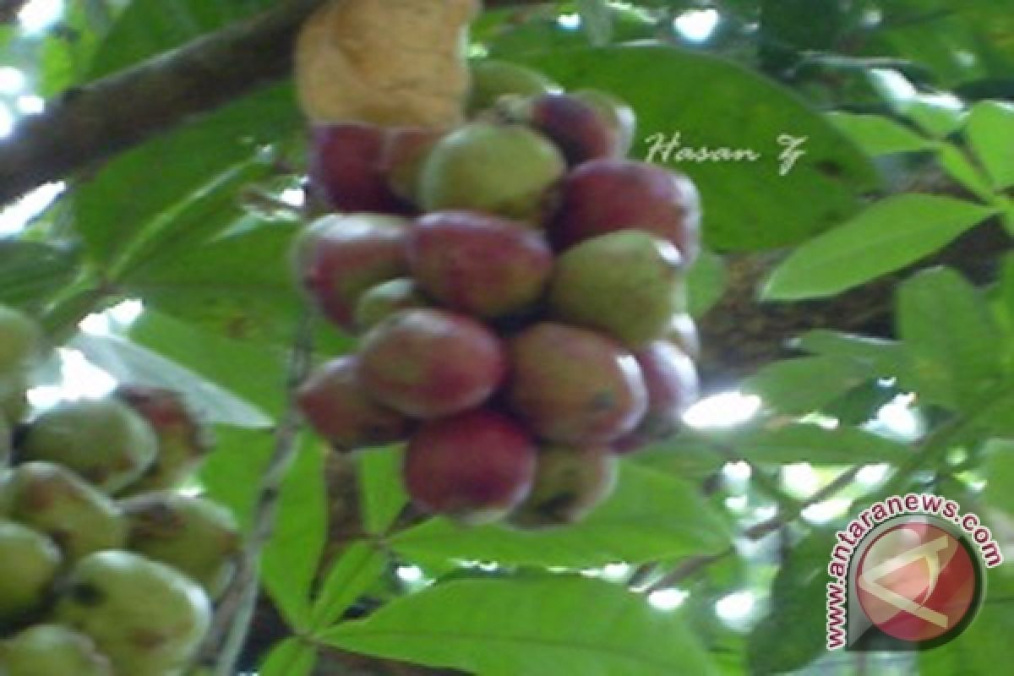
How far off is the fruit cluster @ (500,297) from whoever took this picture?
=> About 0.732 m
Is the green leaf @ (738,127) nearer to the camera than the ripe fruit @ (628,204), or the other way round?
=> The ripe fruit
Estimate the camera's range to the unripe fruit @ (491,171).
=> About 0.748 m
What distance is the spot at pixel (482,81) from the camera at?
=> About 0.817 m
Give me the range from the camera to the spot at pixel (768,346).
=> About 1.164 m
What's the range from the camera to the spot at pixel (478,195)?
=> About 0.750 m
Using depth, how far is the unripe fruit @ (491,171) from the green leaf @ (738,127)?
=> About 0.150 m
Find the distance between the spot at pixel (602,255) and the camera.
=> About 0.731 m
